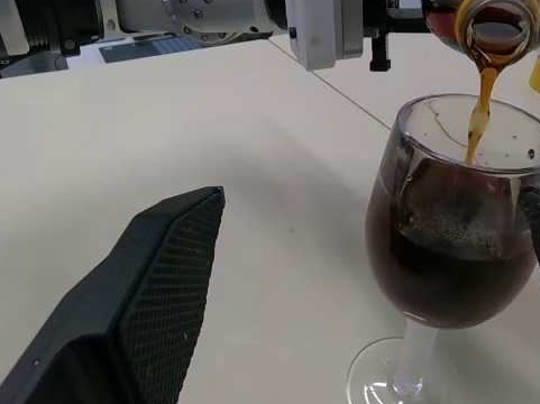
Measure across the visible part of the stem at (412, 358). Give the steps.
Actual size ≈ 1.6 cm
Opposite edges: (401, 356), (428, 363)
Size in the image = √((428 − 401)² + (363 − 356)²) = 28 px
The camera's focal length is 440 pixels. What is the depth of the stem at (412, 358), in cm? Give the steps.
Distance from the camera = focal length × actual size / size in the image = 440 × 1.6 / 28 = 25.1 cm
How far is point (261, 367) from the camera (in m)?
0.26
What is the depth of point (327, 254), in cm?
33.6
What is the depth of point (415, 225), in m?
0.17
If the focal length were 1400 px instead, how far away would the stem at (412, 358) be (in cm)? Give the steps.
Distance from the camera = focal length × actual size / size in the image = 1400 × 1.6 / 28 = 80.0 cm
